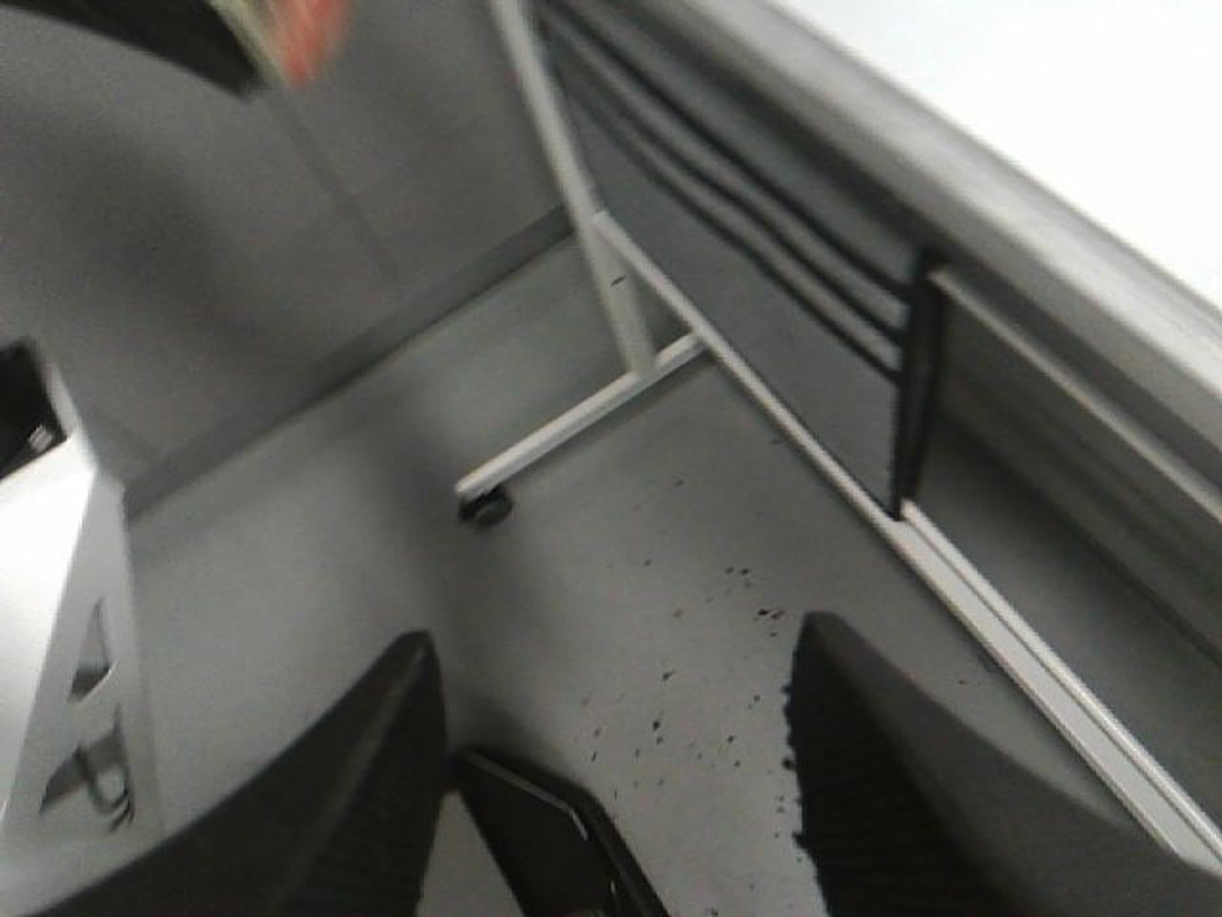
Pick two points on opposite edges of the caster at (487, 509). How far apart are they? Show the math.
Physical size ≈ 6.9 cm
Edge pixels: (461, 520), (510, 500)
Apparent size = √((510 - 461)² + (520 - 500)²) = 53 px
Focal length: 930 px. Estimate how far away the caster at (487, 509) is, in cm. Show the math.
Distance = focal length · physical size / apparent size = 930 · 6.9 / 53 = 121.1 cm
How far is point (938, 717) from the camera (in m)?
0.089
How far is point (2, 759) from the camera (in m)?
0.438
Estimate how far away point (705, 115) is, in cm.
52.4
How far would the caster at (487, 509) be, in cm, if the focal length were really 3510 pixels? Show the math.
Distance = focal length · physical size / apparent size = 3510 · 6.9 / 53 = 457.0 cm
